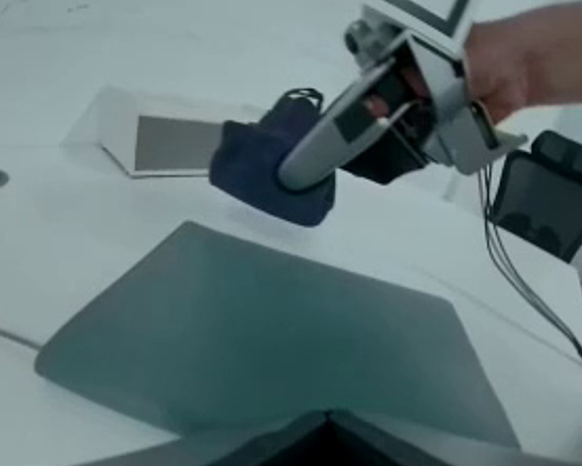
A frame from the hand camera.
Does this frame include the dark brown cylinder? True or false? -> false
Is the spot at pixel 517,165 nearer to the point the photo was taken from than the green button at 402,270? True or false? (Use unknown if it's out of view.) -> unknown
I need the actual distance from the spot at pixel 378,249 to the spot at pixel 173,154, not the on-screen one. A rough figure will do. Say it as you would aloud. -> twenty-five centimetres
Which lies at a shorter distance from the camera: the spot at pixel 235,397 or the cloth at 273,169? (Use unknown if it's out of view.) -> the spot at pixel 235,397
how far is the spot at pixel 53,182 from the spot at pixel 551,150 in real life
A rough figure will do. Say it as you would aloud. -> one hundred seventy-one centimetres
